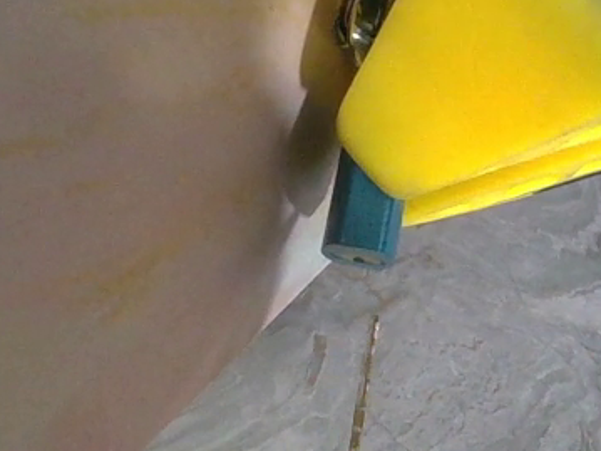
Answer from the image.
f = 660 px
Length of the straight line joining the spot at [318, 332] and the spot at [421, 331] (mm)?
Roughly 55 mm.
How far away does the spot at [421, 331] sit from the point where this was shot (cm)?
Roughly 28 cm.
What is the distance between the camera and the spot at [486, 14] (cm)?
Roughly 7 cm.
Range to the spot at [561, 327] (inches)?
Roughly 13 in.
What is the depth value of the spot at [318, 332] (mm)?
Roughly 243 mm.
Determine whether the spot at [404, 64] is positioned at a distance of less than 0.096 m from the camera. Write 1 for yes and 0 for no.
1
